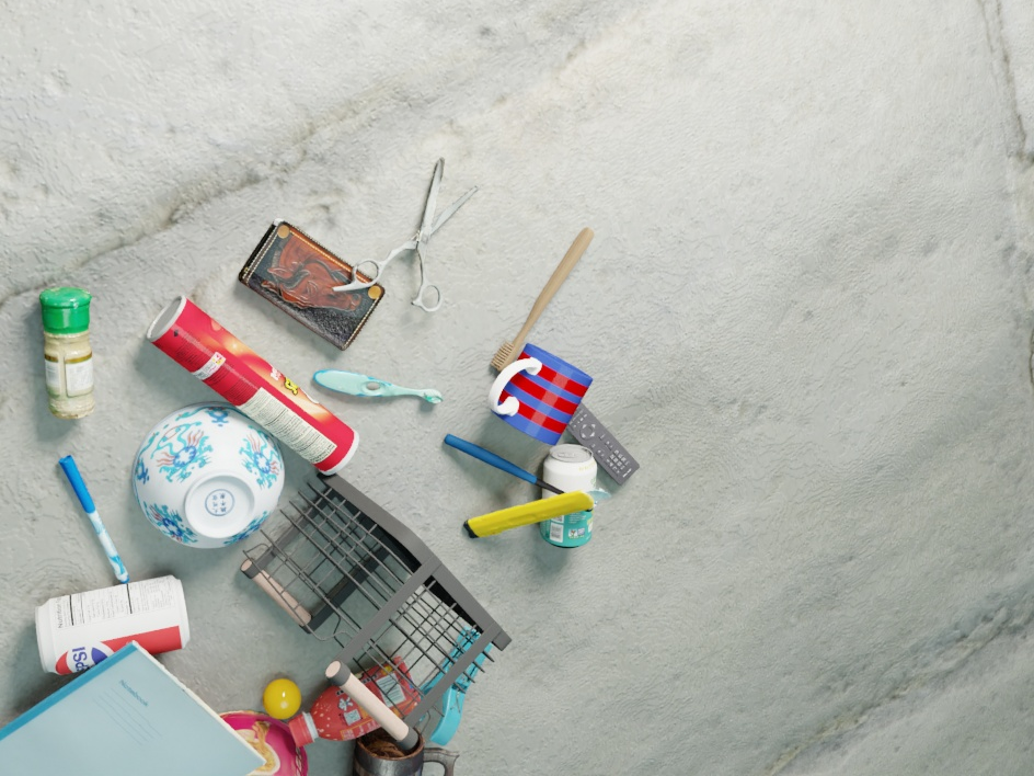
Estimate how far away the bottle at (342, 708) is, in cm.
106.3
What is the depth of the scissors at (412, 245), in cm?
92.6
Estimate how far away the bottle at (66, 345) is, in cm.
86.3
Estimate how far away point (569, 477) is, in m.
1.033
